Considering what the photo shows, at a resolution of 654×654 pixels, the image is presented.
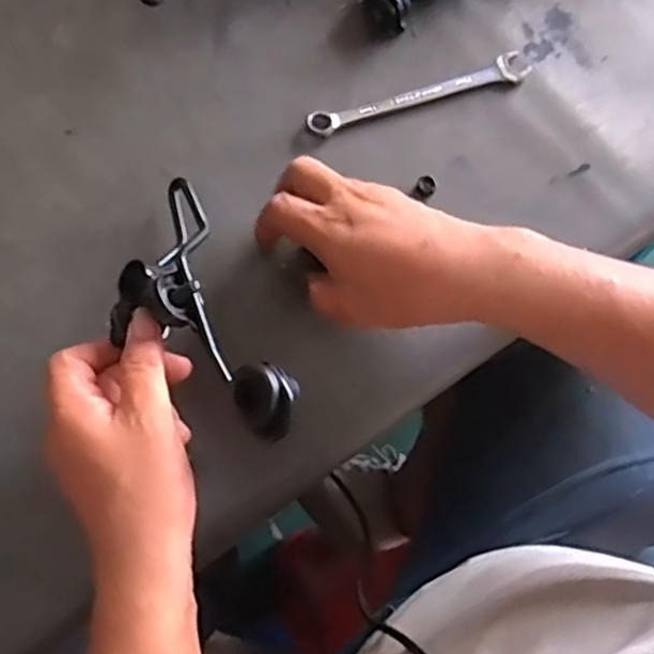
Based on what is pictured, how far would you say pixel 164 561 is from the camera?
1.158 ft

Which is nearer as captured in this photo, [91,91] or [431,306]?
[431,306]

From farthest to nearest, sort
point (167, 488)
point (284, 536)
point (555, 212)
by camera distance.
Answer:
point (284, 536) > point (555, 212) > point (167, 488)

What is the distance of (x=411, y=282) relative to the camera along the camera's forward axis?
1.331 ft

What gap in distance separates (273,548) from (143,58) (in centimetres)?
83.9

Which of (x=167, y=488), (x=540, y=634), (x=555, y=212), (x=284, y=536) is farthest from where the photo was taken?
(x=284, y=536)

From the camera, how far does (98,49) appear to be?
1.705 ft

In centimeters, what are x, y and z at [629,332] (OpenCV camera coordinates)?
(15.5, 0.1, 38.2)

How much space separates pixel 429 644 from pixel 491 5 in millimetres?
447

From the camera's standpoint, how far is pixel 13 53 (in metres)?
0.510

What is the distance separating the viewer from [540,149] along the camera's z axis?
0.513 meters

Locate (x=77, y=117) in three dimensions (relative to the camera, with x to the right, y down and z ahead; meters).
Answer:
(-0.182, -0.155, 0.504)

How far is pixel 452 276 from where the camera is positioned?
1.305 ft

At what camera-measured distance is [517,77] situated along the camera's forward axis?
0.523 meters

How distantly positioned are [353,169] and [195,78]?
14.0 centimetres

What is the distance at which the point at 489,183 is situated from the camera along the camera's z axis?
50.5cm

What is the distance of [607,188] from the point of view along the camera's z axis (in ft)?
1.664

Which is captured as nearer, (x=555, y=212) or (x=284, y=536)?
(x=555, y=212)

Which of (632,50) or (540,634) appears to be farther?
(632,50)

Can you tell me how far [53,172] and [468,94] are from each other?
1.001ft

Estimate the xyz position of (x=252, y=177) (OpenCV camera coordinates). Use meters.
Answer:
(-0.053, -0.107, 0.497)

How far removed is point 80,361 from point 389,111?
0.915ft

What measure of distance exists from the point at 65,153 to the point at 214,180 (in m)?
0.109
